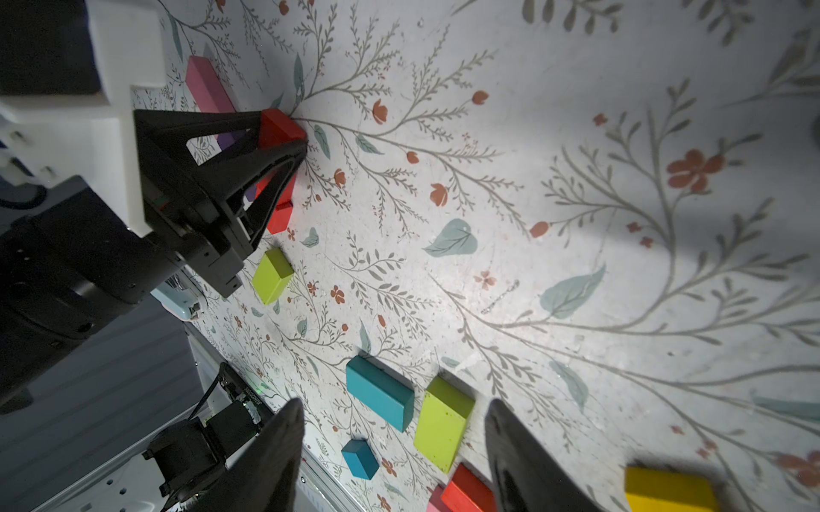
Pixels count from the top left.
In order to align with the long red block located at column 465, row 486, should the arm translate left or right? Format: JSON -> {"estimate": "right"}
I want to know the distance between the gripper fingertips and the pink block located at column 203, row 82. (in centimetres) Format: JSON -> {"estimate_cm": 29}
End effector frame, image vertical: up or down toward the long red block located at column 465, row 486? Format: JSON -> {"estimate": "down"}
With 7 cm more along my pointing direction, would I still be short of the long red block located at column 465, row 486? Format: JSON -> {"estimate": false}
